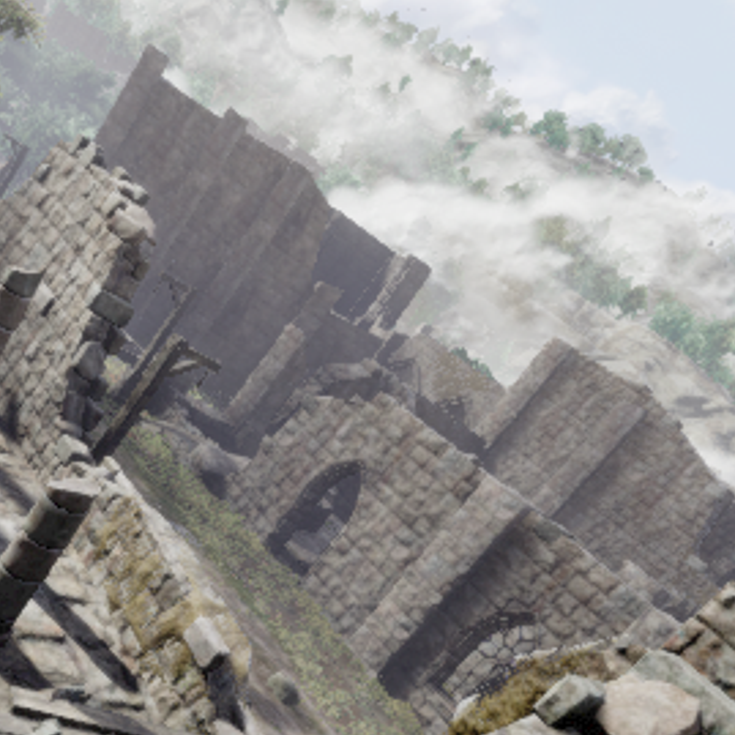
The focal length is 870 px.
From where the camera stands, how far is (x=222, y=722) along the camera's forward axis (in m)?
10.0

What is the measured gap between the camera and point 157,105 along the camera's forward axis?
45.9m

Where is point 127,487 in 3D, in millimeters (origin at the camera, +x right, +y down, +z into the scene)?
(-3791, 1881, 13244)

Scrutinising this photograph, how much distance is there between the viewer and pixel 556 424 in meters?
45.6

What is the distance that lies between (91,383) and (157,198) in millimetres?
33980

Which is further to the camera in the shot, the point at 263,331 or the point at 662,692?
the point at 263,331

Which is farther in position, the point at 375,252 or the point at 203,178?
the point at 375,252

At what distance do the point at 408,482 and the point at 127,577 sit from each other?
13.6 meters

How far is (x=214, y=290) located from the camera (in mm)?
48306

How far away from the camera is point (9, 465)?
13.8 metres

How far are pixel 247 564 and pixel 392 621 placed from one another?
429cm

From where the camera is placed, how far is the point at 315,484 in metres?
26.3

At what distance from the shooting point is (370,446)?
25.7 meters

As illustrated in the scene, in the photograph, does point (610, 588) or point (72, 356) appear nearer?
point (72, 356)

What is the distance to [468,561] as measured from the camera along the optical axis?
22.3 meters

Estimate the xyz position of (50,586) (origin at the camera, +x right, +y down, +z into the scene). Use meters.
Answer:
(-4.35, 3.00, 11.22)

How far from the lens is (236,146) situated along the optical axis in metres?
47.3

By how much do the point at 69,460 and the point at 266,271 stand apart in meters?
36.1

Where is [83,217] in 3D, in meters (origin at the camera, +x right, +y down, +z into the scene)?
(-5.36, -2.81, 16.19)

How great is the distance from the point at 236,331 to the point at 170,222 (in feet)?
22.9

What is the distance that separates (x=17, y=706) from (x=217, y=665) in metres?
2.87

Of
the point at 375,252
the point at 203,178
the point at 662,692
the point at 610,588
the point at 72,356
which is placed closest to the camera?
the point at 662,692

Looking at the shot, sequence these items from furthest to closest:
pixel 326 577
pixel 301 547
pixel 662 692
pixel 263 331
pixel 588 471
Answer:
pixel 263 331, pixel 588 471, pixel 301 547, pixel 326 577, pixel 662 692
